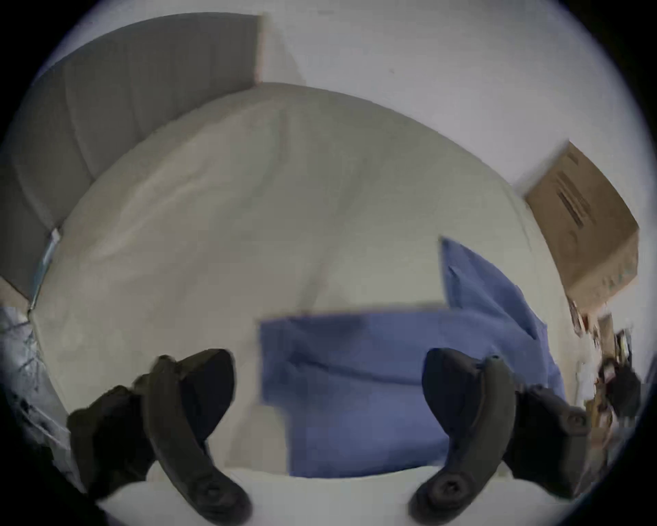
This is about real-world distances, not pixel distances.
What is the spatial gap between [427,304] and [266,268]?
17.7 centimetres

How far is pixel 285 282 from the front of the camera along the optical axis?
0.178 meters

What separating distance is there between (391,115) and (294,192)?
69.1 cm

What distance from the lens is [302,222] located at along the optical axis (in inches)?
8.60

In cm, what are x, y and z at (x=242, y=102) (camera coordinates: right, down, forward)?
(-27.6, -51.7, 44.0)

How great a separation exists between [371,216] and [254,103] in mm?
548

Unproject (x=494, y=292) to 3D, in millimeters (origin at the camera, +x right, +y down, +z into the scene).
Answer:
(259, 45, 231)

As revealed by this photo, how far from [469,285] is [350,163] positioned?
0.896 feet

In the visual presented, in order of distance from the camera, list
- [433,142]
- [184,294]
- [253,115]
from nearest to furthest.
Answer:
[184,294], [253,115], [433,142]

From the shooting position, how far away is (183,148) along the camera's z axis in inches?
10.40

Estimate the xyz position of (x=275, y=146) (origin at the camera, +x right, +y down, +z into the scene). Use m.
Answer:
(-0.094, -0.208, 0.298)

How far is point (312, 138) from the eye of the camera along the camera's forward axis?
337 mm

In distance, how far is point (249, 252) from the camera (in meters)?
0.185

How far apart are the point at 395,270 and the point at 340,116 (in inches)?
19.47

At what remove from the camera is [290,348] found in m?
0.150

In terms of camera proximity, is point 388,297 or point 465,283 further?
point 465,283

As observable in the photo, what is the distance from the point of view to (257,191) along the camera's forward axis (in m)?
0.231

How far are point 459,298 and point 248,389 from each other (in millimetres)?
254

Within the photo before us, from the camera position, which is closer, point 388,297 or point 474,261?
point 388,297

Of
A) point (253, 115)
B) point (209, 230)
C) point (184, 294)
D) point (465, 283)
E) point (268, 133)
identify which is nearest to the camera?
point (184, 294)

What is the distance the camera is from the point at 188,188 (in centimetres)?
21.3

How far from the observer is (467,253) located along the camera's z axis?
0.847 ft

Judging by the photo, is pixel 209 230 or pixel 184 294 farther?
pixel 209 230
